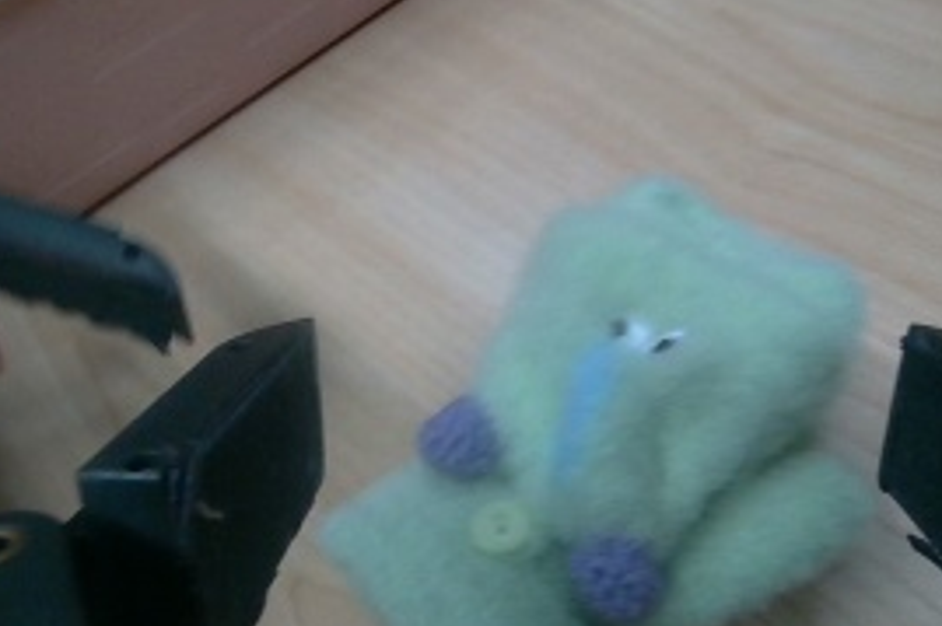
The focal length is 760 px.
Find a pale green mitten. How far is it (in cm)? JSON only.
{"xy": [614, 501], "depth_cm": 13.3}
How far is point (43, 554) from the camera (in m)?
0.061
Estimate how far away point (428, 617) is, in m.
0.136
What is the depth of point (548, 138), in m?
0.243
